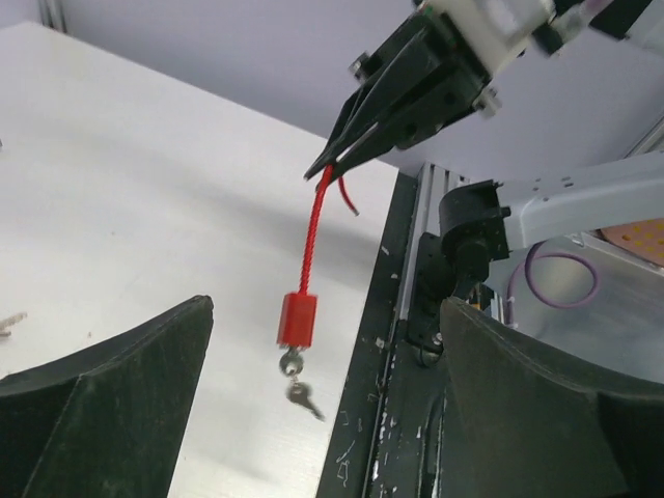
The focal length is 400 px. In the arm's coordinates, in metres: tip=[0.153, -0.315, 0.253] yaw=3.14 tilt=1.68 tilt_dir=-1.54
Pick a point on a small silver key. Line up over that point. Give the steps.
Small silver key: at (298, 393)
Spot straight below the gripper: (240, 493)
Error right in the picture ≈ 0.040 m
Error up in the picture ≈ 0.087 m
Picture right, in the arm's axes = (cos(yaw), sin(yaw)) = (cos(3.14), sin(3.14)) = (-1.000, 0.002)
Picture up, in the arm's axes = (-sin(yaw), cos(yaw)) = (-0.002, -1.000)
Move = error right * picture right + error up * picture up = 0.040 * (-1.000, 0.002) + 0.087 * (-0.002, -1.000) = (-0.040, -0.087) m
Goal = tip + move = (0.153, -0.315) + (-0.040, -0.087) = (0.113, -0.402) m
Distance to move = sqrt((-0.040)^2 + (-0.087)^2) = 0.096 m
Already lined up (within 0.02 m)? 0.096 >= 0.02, so no
